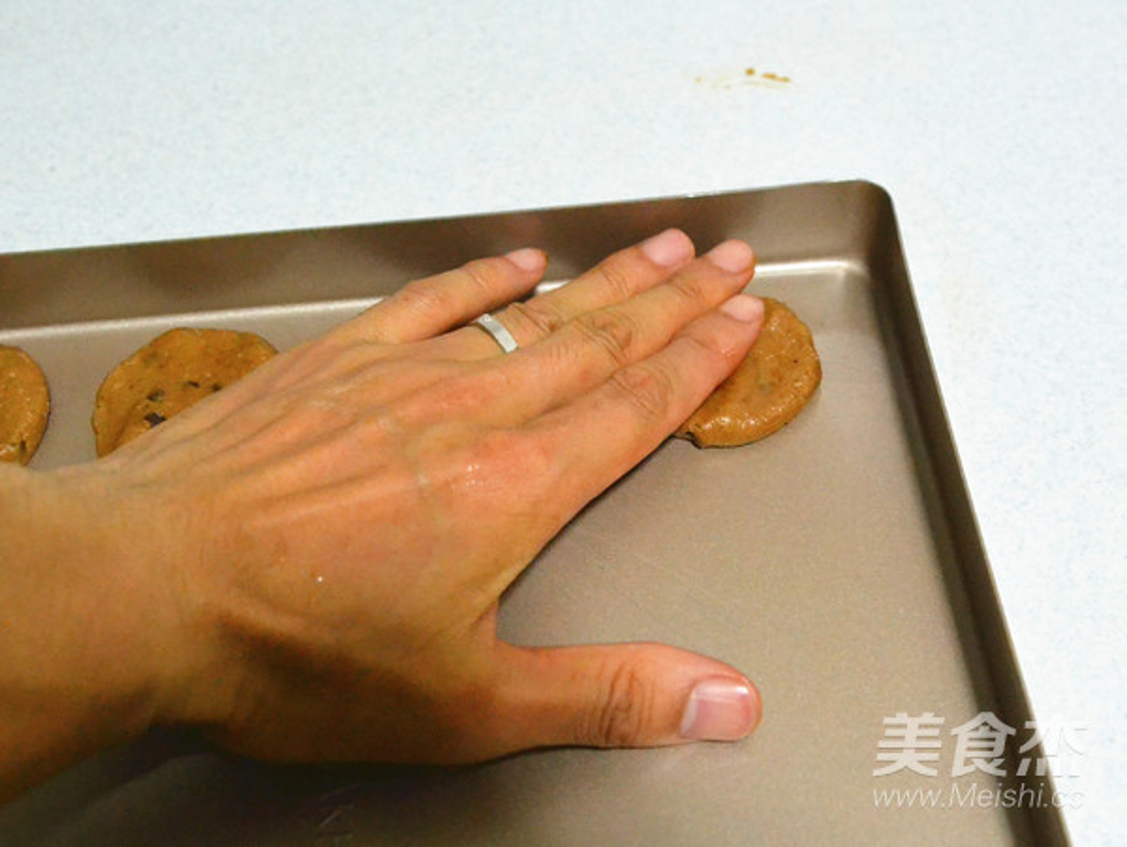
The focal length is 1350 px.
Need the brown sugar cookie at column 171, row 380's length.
approximately 5.0 cm

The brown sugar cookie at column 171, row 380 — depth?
approximately 36.3 cm

